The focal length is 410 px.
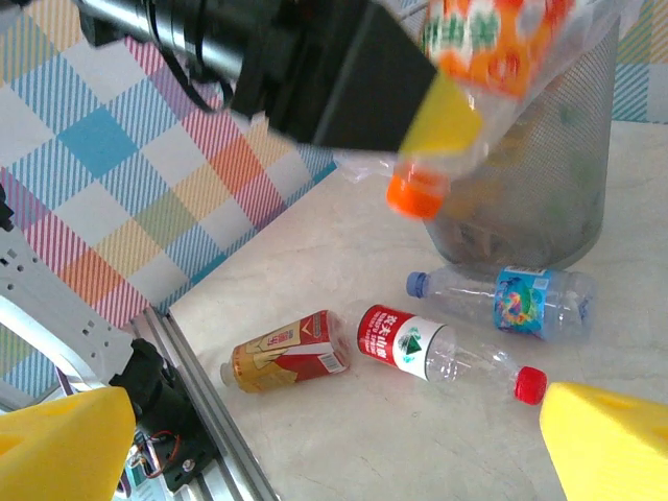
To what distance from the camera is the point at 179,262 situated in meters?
0.823

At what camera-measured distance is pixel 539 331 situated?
15.63 inches

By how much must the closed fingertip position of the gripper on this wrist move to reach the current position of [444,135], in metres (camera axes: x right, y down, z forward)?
(0.045, -0.082, 0.073)

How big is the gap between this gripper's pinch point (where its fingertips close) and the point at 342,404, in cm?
40.6

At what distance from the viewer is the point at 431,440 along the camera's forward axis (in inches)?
15.87

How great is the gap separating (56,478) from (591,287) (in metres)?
0.440

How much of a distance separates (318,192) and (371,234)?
0.709 ft

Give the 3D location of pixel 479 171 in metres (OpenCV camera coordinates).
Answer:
(0.141, -0.075, 0.383)

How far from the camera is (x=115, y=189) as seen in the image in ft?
2.334

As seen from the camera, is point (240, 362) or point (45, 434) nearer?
point (45, 434)

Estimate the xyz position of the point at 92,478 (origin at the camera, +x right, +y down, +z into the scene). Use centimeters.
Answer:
(-4.6, 4.4, 7.9)

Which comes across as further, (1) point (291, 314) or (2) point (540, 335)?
(1) point (291, 314)

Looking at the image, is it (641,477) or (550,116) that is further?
(550,116)

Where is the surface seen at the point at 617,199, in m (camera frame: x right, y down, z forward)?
(0.365, -0.066, 0.515)

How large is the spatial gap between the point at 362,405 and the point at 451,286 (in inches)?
6.71

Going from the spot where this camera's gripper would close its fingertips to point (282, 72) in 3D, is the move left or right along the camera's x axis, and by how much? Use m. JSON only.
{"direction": "left", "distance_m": 0.020}

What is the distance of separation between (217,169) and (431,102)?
706 mm

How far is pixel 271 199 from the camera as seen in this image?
898 mm

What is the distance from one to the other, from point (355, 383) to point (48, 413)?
0.439 meters

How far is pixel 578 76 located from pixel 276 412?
18.42 inches

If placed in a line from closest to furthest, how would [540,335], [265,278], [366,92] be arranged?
1. [366,92]
2. [540,335]
3. [265,278]

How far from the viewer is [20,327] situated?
0.390m

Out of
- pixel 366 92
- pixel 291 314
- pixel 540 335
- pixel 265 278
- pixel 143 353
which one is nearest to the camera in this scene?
pixel 366 92

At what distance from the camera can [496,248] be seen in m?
0.469

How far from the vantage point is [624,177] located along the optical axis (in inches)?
21.07

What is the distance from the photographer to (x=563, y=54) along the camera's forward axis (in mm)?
295

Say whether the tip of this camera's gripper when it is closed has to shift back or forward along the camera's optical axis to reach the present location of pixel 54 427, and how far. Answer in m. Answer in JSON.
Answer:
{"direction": "back", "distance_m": 0.022}
